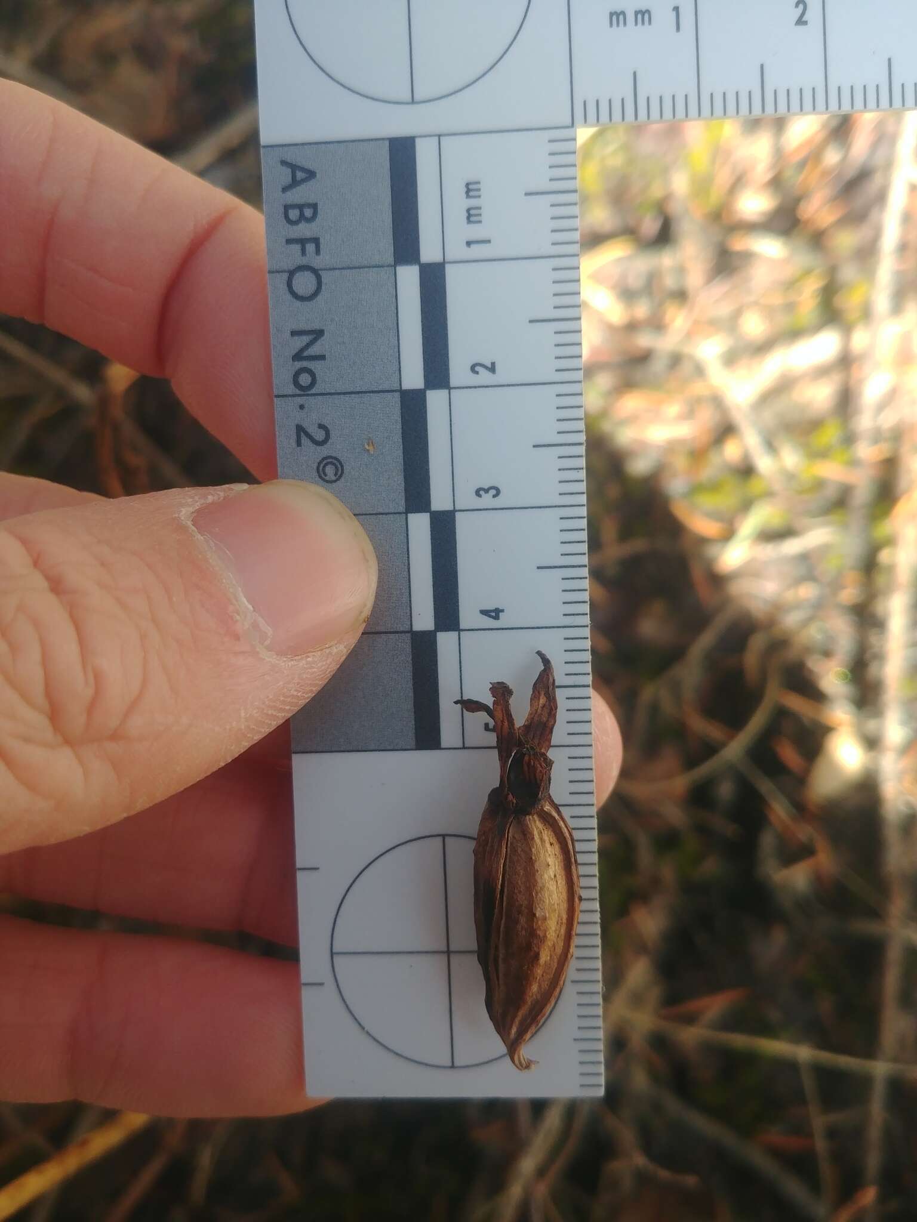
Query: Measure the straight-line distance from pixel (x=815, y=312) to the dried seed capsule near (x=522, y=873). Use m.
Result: 0.072 meters
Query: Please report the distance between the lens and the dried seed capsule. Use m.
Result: 0.098 meters
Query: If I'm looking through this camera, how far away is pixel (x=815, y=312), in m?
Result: 0.132 meters
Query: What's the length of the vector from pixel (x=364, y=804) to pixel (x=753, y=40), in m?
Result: 0.071 meters
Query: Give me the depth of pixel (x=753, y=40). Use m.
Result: 0.101 meters
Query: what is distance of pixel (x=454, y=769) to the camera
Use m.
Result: 0.103 meters
